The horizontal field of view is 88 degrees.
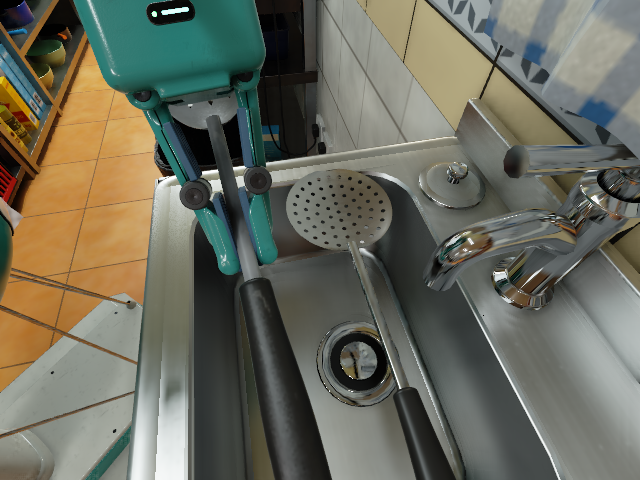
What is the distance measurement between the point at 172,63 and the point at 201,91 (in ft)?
0.052

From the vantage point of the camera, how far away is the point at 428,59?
1.484ft

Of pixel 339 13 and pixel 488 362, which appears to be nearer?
pixel 488 362

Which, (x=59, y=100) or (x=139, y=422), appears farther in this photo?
(x=59, y=100)

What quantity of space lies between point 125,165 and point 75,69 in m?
1.176

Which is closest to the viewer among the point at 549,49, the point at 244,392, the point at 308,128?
the point at 549,49

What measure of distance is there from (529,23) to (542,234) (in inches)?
4.74

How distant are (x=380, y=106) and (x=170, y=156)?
56.6cm

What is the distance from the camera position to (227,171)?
202mm

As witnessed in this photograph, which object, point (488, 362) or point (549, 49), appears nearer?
point (549, 49)

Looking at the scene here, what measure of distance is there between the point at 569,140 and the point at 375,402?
0.294 meters

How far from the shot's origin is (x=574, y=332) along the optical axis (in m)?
0.255

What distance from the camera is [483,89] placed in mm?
359

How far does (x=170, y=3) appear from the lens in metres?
0.135

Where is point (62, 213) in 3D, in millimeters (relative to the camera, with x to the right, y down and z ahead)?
(-1174, -121, 1508)

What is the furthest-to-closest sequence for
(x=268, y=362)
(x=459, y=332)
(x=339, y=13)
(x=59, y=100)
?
(x=59, y=100) > (x=339, y=13) > (x=459, y=332) > (x=268, y=362)

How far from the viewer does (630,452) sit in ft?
0.687

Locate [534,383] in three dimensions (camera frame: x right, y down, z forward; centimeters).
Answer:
(15.1, 10.1, 23.3)

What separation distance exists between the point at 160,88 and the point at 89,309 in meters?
1.384

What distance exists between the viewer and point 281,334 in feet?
0.551

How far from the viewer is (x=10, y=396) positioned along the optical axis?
0.918m

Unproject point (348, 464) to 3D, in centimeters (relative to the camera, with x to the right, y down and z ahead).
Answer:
(2.6, 20.8, 30.6)

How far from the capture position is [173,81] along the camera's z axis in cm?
14.7
